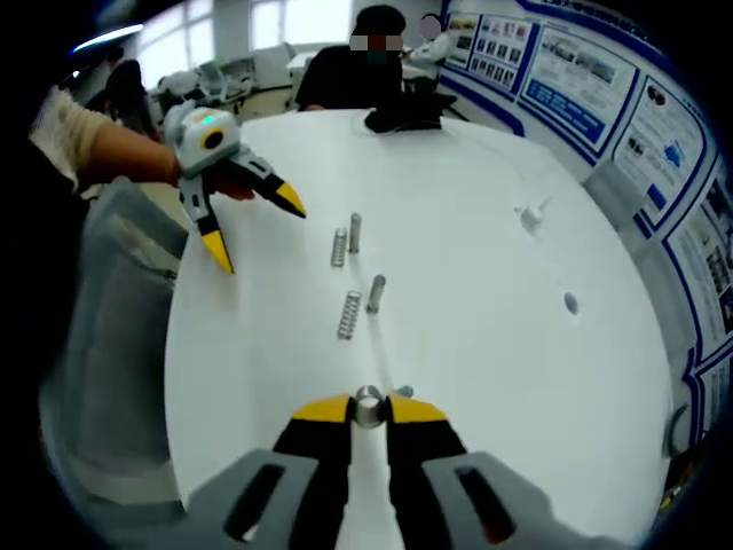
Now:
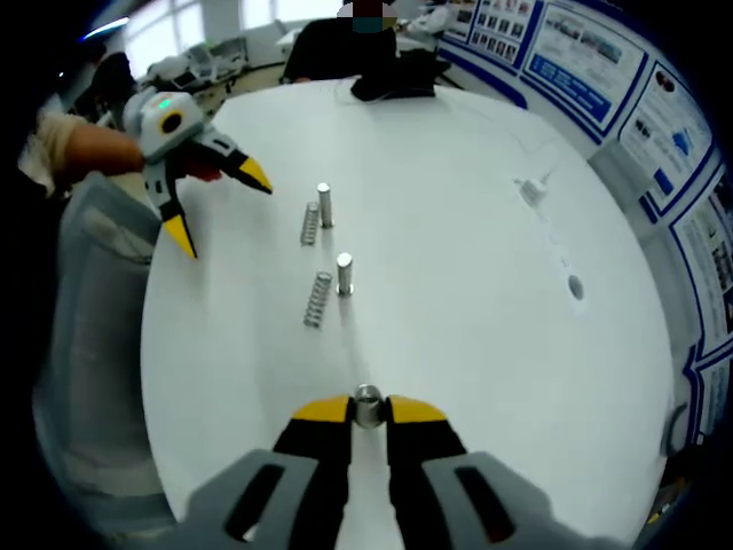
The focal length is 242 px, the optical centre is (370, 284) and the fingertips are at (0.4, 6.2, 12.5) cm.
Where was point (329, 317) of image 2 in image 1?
[359, 331]
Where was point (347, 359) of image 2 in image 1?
[375, 368]
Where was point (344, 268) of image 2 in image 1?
[376, 288]
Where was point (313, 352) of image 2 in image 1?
[345, 362]
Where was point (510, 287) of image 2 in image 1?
[513, 304]
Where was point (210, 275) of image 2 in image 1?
[240, 291]
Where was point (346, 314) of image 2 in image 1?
[374, 329]
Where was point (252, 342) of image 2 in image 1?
[287, 352]
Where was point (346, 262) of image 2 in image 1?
[379, 283]
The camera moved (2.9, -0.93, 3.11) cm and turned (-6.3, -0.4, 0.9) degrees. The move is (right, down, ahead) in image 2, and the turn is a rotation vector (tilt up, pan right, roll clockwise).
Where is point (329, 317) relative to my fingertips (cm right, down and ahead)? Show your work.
In image 1: (359, 331)
Lens distortion: small
Without the rotation = (359, 331) rotated by (6.3, 0.4, -0.9) degrees = (361, 304)
Parallax in x = 361 - 329 = 32 px
Pixels from centre = 361 - 370 = -9 px
Depth = (focal length * move right - pixels from centre * move ahead) / parallax = (242 * 2.9 - (-9) * 3.11) / 32 = (701.8 - (-27.99)) / 32 = 729.79 / 32 = 22.8 cm
Right of the camera = (x - centre x) * depth / focal length = (329 - 370) * 22.8 / 242 = -3.9 cm
Down from the camera = (y - centre y) * depth / focal length = (317 - 284) * 22.8 / 242 = 3.1 cm
Offset = (right, down, depth) - fingertips = (-3.9, 3.1, 22.8) - (0.4, 6.2, 12.5) = (-4.3, -3.1, 10.3) cm
Is that point where the fingertips would close? no
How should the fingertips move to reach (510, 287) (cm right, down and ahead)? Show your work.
In image 1: (513, 304)
Lens distortion: too large to triangulate
Depth ~ 25.5 cm
Right of the camera ~ 16.7 cm
Down from the camera ~ 0.4 cm
Offset = (right, down, depth) - fingertips = (16.7, 0.4, 25.5) - (0.4, 6.2, 12.5) = (16.3, -5.8, 13.0) cm
Is that point where the fingertips would close? no
